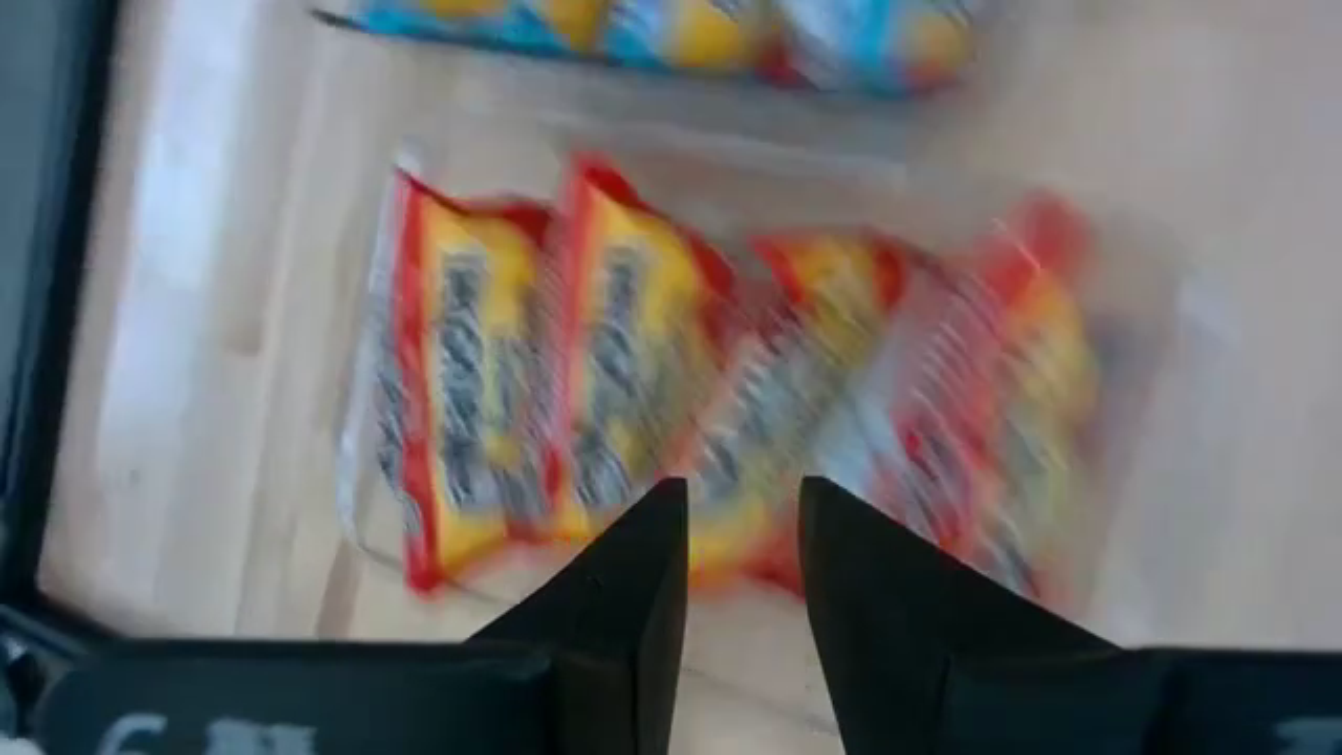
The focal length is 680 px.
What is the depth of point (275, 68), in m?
0.372
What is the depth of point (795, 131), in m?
0.288
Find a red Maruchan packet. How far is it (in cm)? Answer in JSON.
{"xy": [464, 449], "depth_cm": 23.7}
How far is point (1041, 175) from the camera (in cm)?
26.0
